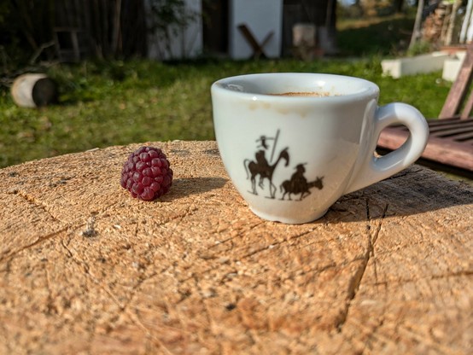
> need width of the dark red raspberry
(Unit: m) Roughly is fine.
0.02 meters
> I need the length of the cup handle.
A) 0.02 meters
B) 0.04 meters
B)
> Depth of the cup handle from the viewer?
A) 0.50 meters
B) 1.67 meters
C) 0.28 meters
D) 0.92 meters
C)
